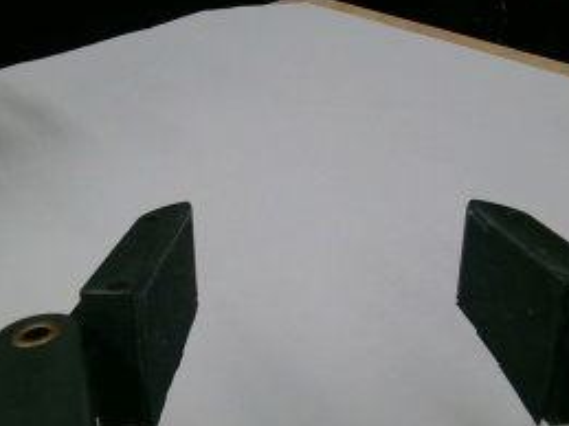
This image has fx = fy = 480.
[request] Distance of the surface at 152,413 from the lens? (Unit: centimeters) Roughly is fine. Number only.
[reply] 7
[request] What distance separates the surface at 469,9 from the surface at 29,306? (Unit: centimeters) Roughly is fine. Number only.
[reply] 168
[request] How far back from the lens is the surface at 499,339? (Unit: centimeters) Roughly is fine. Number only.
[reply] 9
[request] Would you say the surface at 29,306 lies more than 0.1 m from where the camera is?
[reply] yes
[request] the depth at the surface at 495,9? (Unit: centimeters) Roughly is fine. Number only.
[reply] 173
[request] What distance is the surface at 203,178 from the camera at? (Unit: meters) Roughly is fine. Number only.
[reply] 0.31
